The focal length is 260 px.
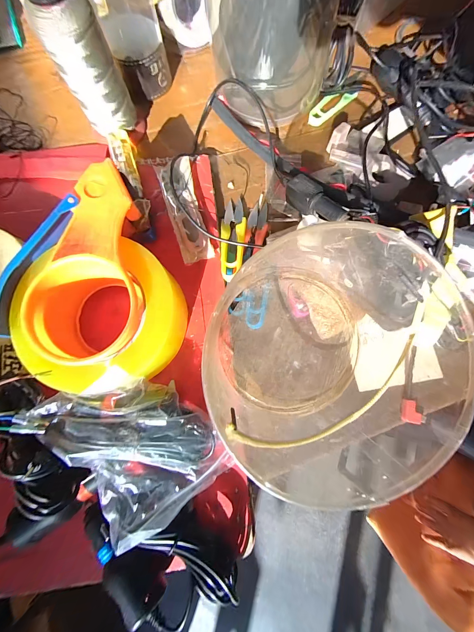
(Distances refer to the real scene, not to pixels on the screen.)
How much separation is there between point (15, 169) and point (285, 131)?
0.289 meters

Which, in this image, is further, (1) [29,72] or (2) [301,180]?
(1) [29,72]

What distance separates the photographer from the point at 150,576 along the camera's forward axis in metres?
0.199

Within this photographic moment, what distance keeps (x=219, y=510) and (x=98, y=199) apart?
26.8 cm

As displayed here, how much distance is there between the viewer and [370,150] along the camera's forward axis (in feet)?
0.887

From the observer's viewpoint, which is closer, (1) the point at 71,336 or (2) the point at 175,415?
(2) the point at 175,415

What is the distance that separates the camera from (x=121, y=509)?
0.184 m

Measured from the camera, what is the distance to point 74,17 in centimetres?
20.4

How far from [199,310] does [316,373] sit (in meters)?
0.123

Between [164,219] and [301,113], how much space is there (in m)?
0.201

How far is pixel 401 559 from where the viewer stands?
0.514 metres

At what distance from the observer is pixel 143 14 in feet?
0.938

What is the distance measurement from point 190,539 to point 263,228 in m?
0.274

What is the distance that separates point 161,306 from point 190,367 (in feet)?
0.215

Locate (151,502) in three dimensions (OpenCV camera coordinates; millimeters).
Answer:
(-62, 138, 189)

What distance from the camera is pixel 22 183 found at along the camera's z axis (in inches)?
11.01

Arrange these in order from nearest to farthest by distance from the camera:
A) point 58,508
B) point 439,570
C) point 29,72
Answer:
point 58,508, point 29,72, point 439,570

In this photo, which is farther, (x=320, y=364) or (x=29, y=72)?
(x=29, y=72)

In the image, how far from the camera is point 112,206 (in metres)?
0.204

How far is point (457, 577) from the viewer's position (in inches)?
18.08

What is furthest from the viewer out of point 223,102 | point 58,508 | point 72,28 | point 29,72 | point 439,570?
point 439,570

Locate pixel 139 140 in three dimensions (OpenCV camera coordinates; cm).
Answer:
(-10.6, -19.5, 30.2)

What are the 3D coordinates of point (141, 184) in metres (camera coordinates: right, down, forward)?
(-0.095, -0.133, 0.274)
